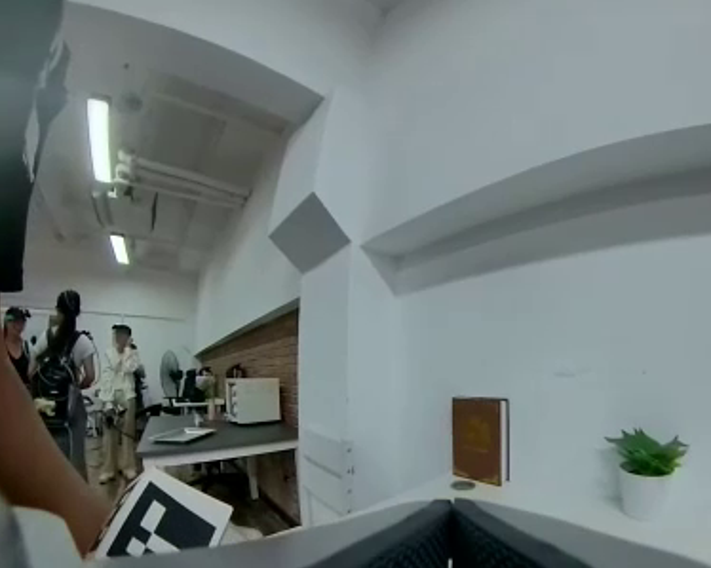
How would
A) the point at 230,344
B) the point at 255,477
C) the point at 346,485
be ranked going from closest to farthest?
the point at 346,485 → the point at 255,477 → the point at 230,344

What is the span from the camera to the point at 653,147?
0.364 m

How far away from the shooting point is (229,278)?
9.987 ft

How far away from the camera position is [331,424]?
0.903m

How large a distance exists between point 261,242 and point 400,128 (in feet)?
5.032

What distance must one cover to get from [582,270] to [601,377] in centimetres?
25.4

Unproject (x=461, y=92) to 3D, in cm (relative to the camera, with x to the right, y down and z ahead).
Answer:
(27.0, -59.1, 78.8)

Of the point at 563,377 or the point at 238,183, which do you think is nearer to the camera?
the point at 563,377

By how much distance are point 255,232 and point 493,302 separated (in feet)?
7.090

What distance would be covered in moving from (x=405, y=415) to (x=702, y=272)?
36.10 inches

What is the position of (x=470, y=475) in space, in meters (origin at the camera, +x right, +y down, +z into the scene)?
(0.277, 0.497, 0.591)

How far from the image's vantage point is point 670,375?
315 mm

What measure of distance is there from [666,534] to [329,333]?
3.445 ft

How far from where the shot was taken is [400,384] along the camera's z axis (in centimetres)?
93.9

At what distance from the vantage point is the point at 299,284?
4.925 ft

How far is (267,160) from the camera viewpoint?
9.372ft

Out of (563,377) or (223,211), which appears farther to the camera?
(223,211)

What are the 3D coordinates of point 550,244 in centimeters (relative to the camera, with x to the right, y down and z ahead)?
(46.7, -12.3, 61.4)

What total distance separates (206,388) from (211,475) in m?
1.003

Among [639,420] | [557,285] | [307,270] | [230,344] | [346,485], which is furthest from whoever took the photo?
[230,344]

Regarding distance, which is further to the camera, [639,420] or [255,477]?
[255,477]

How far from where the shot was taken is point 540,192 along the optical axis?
23.95 inches

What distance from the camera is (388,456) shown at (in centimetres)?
85.0
